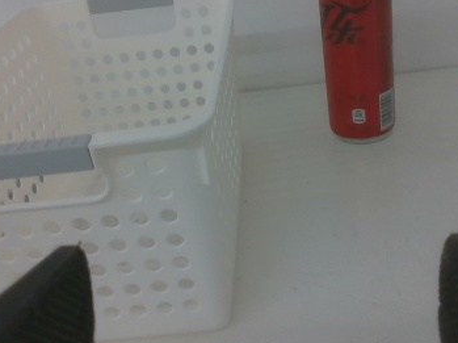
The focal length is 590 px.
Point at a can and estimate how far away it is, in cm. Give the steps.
Location: (356, 47)
Edges: (324, 49), (392, 46)
Span in pixels = sqrt((392 - 324)^2 + (49 - 46)^2) = 68 px
Real span ≈ 5.3 cm
Distance from the camera = focal length * real span / span in pixels = 590 * 5.3 / 68 = 46.0 cm
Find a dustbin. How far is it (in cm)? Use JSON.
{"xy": [55, 203], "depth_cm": 27.1}
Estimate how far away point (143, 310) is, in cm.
31.7
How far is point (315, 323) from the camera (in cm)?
34.2
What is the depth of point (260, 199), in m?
0.464
